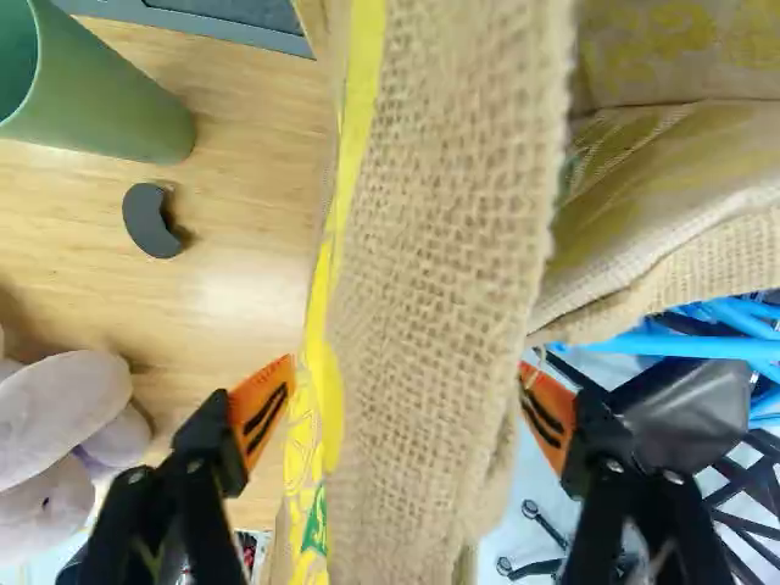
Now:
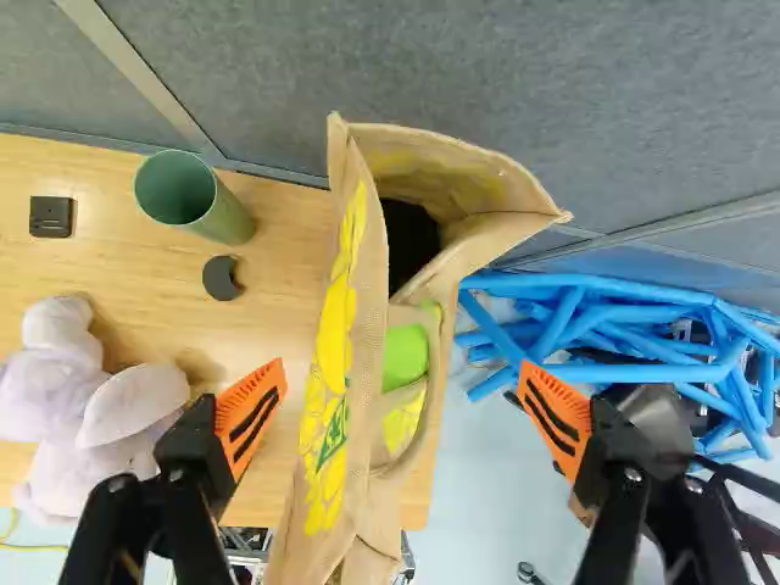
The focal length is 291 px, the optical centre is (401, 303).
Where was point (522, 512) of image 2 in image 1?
[534, 460]
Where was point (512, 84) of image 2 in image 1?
out of view
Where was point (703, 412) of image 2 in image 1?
[752, 380]
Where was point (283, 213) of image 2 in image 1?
[242, 106]
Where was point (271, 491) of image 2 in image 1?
[261, 495]
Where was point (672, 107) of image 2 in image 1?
out of view
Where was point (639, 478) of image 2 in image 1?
on the gripper
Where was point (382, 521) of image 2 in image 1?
out of view
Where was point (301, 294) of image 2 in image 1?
[282, 248]
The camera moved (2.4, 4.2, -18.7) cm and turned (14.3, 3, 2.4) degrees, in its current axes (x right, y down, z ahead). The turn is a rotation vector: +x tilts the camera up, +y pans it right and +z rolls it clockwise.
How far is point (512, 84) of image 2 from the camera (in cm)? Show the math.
In image 1: out of view, so can't triangulate
Depth ≈ 28.3 cm
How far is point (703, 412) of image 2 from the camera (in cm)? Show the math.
In image 1: (752, 380)
Lens distortion: too large to triangulate
Depth ≈ 133.7 cm
